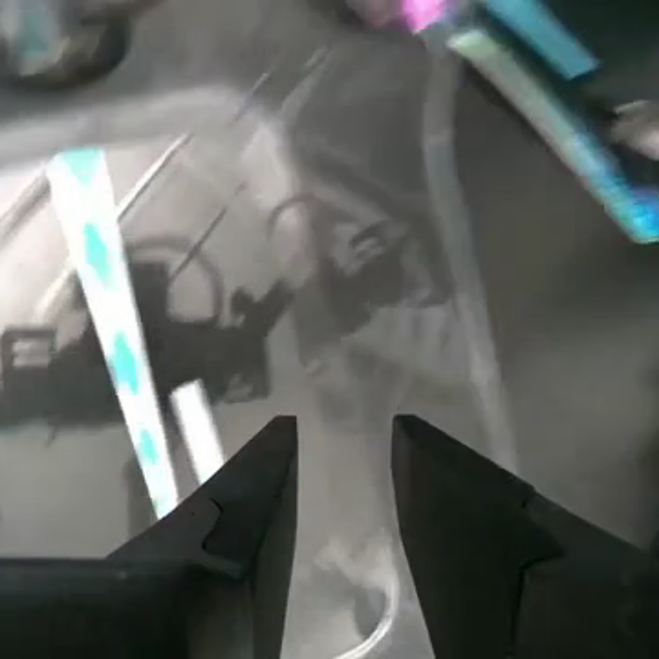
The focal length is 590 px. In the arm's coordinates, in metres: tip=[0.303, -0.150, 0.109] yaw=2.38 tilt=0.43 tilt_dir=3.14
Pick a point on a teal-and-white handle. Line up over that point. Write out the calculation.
Teal-and-white handle: at (121, 348)
Going straight down, the gripper lands at: (220, 372)
Error right in the image ≈ -0.034 m
Error up in the image ≈ 0.009 m
Image right, in the arm's axes = (cos(yaw), sin(yaw)) = (cos(2.38), sin(2.38)) = (-0.724, 0.690)
Image up, in the arm's axes = (-sin(yaw), cos(yaw)) = (-0.690, -0.724)
Move = error right × image right + error up × image up = -0.034 × (-0.724, 0.690) + 0.009 × (-0.690, -0.724) = (0.018, -0.030) m
New position = tip + move = (0.303, -0.150) + (0.018, -0.030) = (0.321, -0.180) m
Distance to move = √(0.018² + (-0.030)²) = 0.035 m
Lined up before moving (within 0.02 m)? 0.035 ≥ 0.02, so no
